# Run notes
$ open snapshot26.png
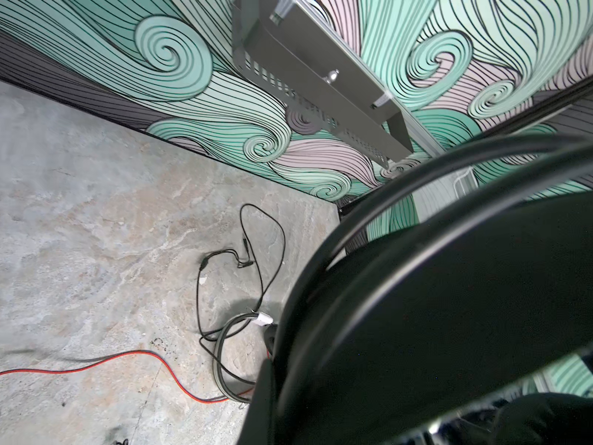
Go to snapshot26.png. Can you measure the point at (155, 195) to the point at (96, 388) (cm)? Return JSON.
{"result_cm": 33.8}
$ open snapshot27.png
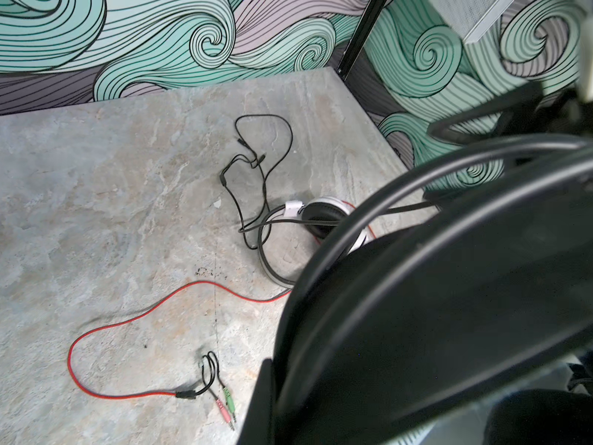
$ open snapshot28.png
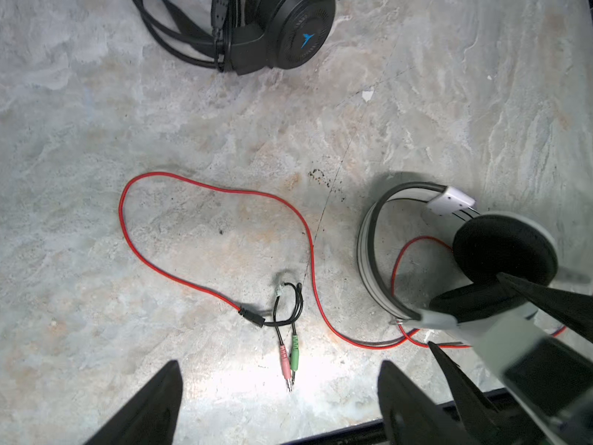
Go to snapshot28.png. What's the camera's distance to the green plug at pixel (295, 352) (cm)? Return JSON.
{"result_cm": 27.9}
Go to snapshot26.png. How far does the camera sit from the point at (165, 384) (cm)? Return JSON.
{"result_cm": 42.4}
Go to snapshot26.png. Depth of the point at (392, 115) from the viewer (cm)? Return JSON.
{"result_cm": 60.6}
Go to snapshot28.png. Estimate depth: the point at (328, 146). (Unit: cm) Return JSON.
{"result_cm": 33.4}
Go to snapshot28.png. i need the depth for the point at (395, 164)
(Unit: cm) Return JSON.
{"result_cm": 36.5}
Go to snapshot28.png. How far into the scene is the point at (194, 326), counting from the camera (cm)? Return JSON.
{"result_cm": 25.4}
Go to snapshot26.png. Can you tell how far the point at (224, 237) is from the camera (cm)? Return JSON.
{"result_cm": 61.0}
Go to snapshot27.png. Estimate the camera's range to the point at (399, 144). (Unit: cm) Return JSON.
{"result_cm": 85.3}
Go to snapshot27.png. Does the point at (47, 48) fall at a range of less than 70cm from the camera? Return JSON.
{"result": true}
